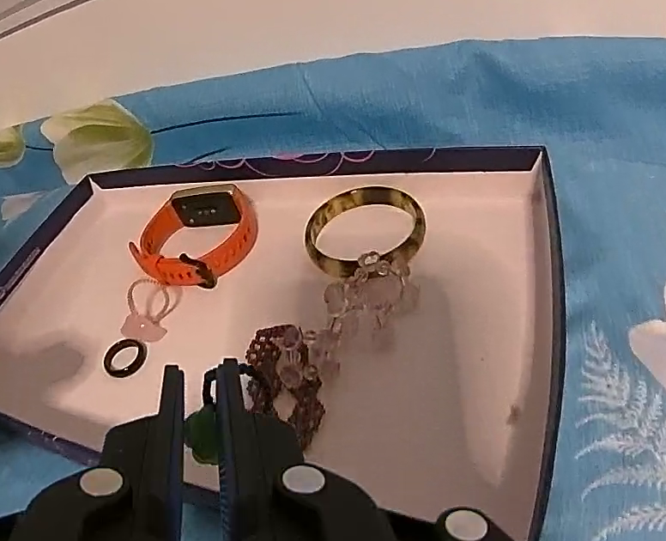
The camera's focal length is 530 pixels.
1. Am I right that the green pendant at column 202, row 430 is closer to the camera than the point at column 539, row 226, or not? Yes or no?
yes
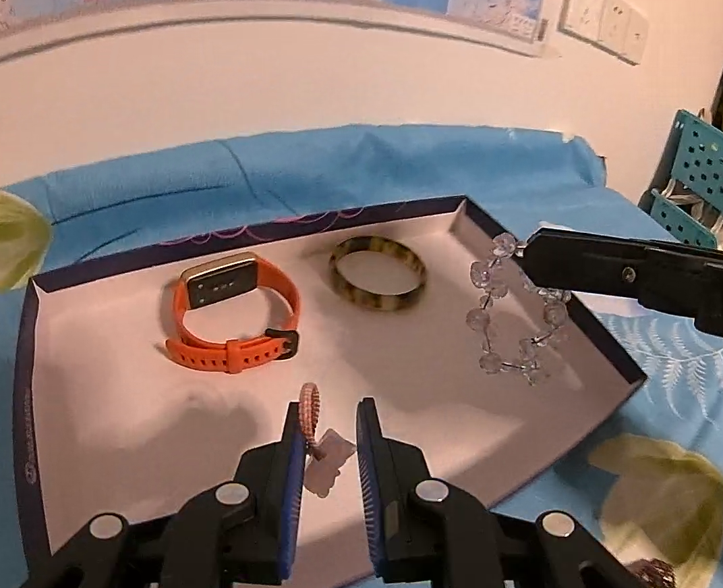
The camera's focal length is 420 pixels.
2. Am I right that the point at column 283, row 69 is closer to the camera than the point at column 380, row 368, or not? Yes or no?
no
